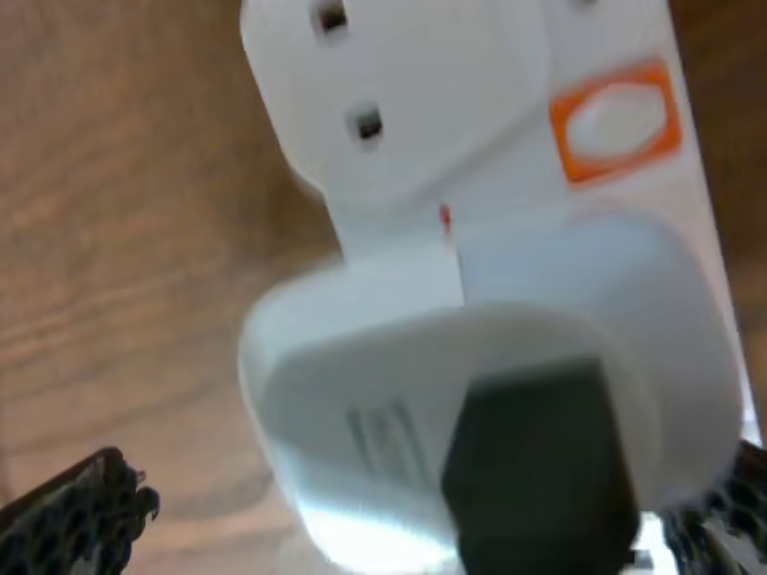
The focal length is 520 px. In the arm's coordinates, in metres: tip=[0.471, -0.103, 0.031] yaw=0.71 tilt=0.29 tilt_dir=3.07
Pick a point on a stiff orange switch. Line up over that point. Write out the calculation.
Stiff orange switch: at (617, 125)
Going straight down, the gripper lands at: (372, 475)
Offset right in the picture ≈ 0.039 m
Offset up in the picture ≈ 0.062 m
Picture right, in the arm's axes = (cos(yaw), sin(yaw)) = (cos(0.71), sin(0.71)) = (0.758, 0.652)
Picture up, in the arm's axes = (-sin(yaw), cos(yaw)) = (-0.652, 0.758)
Move = offset right × picture right + offset up × picture up = 0.039 × (0.758, 0.652) + 0.062 × (-0.652, 0.758) = (-0.011, 0.072) m
New position = tip + move = (0.471, -0.103) + (-0.011, 0.072) = (0.460, -0.031) m
Length of the move = √((-0.011)² + 0.072²) = 0.073 m
Lined up to begin with (within 0.02 m)? 0.073 ≥ 0.02, so no
